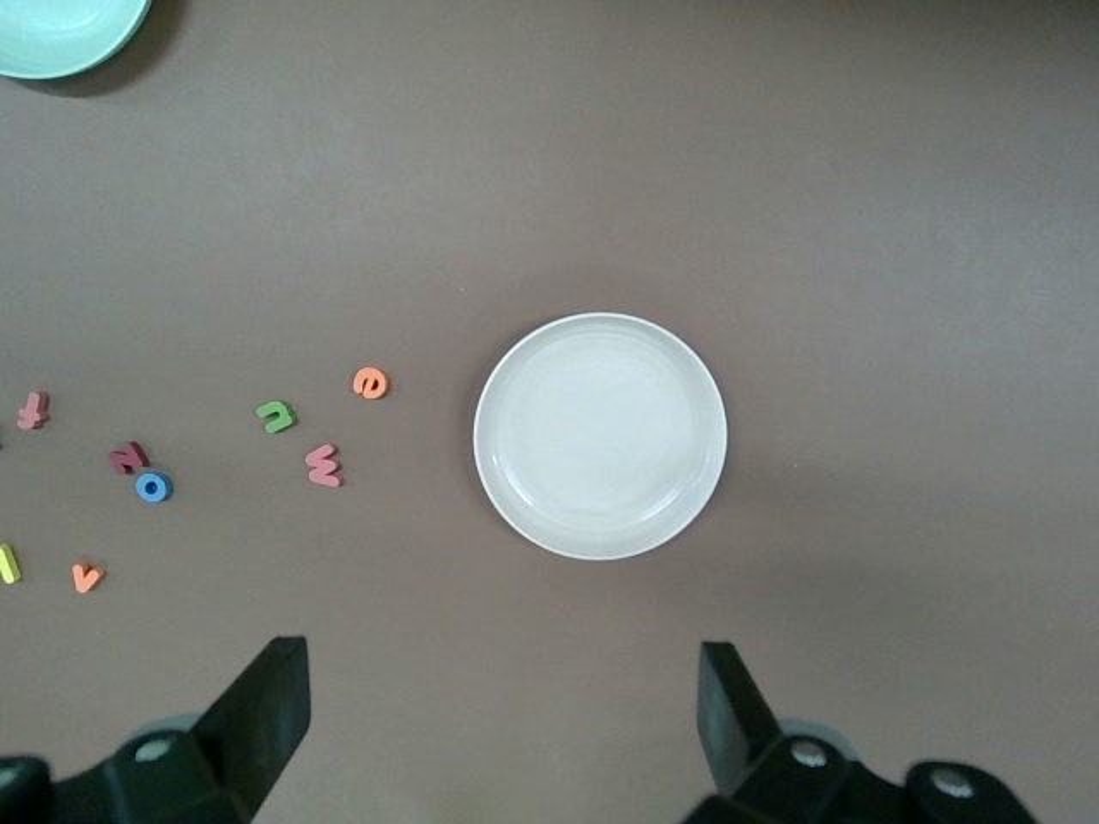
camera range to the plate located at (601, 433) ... 540 mm
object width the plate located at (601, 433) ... 197 mm
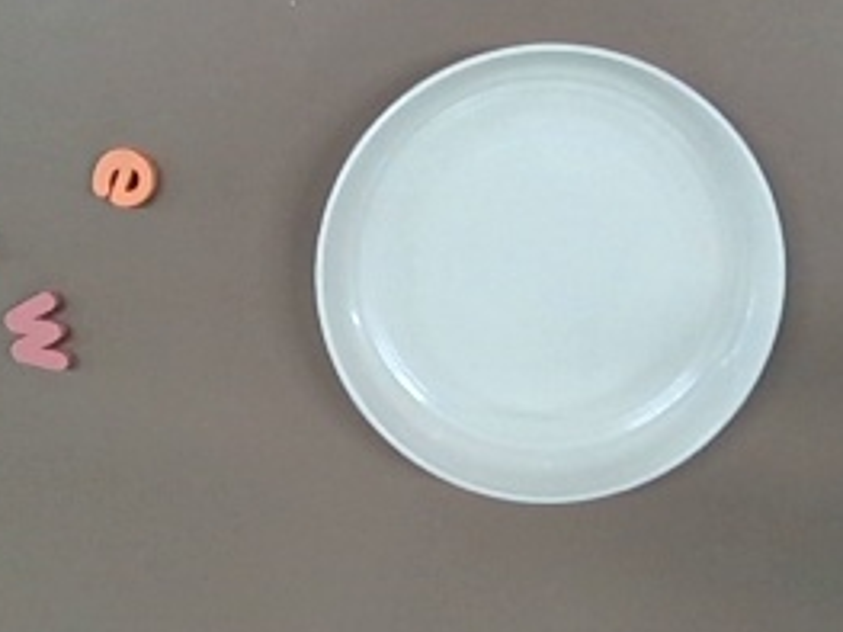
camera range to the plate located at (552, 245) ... 543 mm
